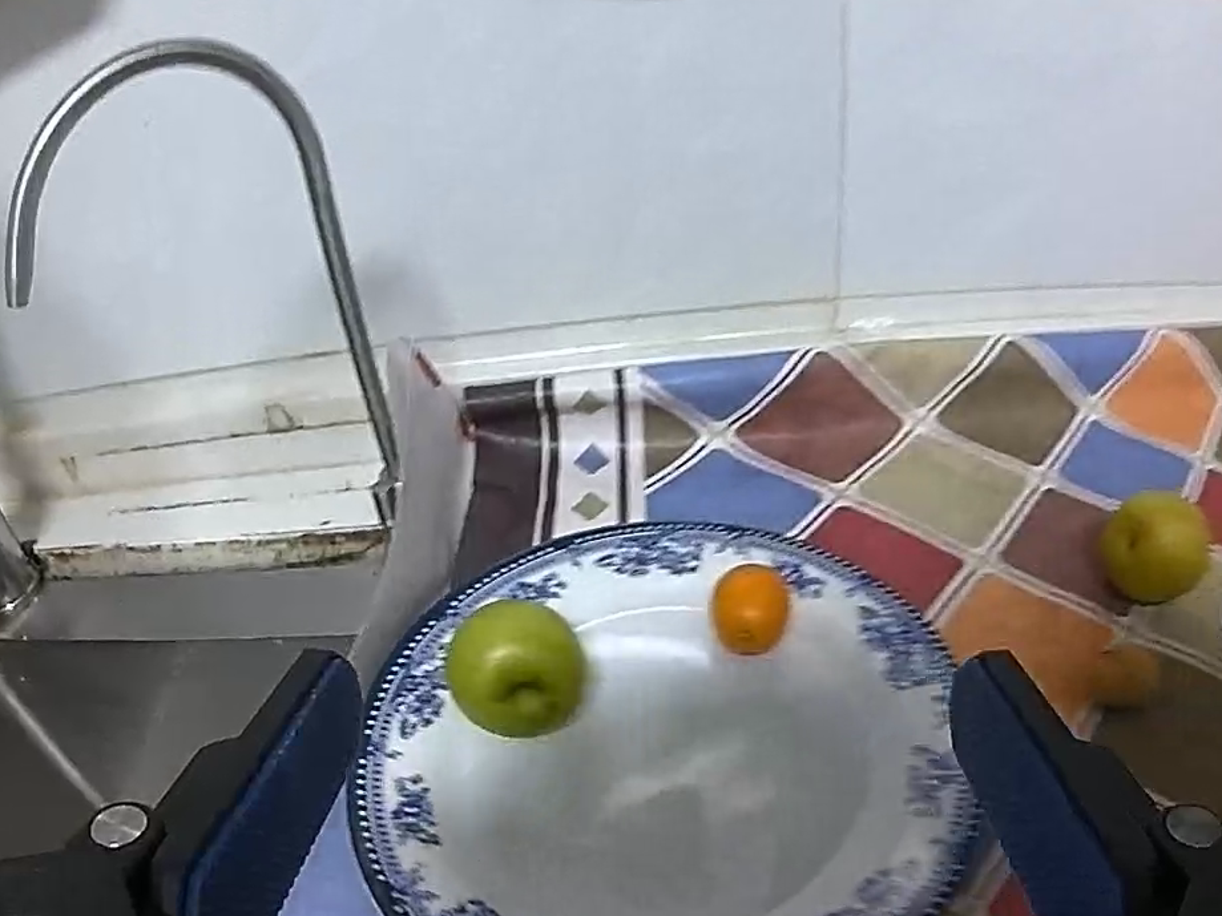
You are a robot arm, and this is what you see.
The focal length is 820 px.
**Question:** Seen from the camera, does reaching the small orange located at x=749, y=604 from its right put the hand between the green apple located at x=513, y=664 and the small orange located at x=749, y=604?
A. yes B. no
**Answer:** B. no

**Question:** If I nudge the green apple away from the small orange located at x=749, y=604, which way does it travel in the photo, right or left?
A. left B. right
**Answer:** A. left

